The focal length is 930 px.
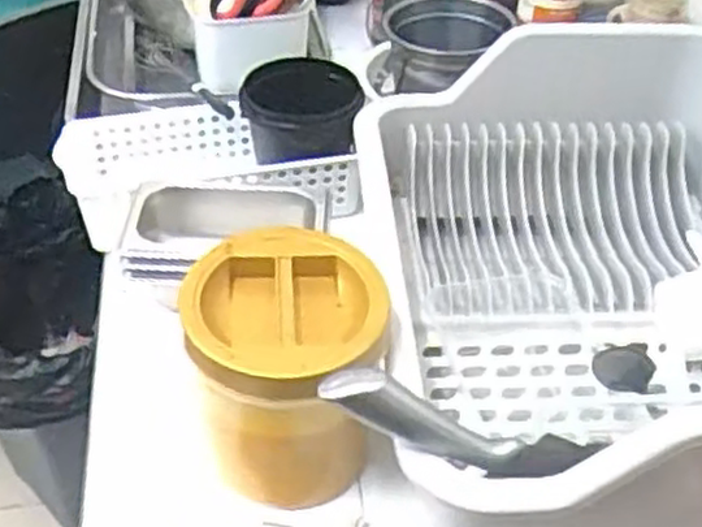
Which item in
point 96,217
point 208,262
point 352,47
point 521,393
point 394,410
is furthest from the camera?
point 352,47

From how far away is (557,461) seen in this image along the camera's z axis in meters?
0.571

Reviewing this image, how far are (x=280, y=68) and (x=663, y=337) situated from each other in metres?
0.443

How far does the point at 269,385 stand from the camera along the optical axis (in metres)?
0.585

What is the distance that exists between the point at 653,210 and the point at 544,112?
0.477 ft

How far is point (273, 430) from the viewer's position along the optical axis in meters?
0.634

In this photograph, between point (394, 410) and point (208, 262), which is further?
point (208, 262)

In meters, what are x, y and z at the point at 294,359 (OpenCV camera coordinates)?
(-0.036, 0.061, 0.598)

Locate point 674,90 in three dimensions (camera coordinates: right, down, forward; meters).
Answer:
(0.284, -0.152, 0.823)

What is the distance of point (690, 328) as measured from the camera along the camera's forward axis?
741mm

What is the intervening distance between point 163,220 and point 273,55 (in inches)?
9.23

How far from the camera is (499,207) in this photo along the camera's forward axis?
2.976 ft

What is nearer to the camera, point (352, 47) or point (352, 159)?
point (352, 159)

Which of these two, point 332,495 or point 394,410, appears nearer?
point 394,410

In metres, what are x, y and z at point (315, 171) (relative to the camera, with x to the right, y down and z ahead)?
(-0.034, -0.088, 0.883)

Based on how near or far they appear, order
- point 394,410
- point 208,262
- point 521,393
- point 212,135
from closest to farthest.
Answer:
1. point 394,410
2. point 208,262
3. point 521,393
4. point 212,135

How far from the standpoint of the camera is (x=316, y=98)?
2.923ft

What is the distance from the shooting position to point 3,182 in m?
1.413

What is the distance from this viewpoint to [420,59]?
3.050ft

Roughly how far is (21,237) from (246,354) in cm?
96.6

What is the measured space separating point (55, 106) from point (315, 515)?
0.865m

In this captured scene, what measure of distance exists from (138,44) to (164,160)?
0.210m

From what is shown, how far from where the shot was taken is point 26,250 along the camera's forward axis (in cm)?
146.4
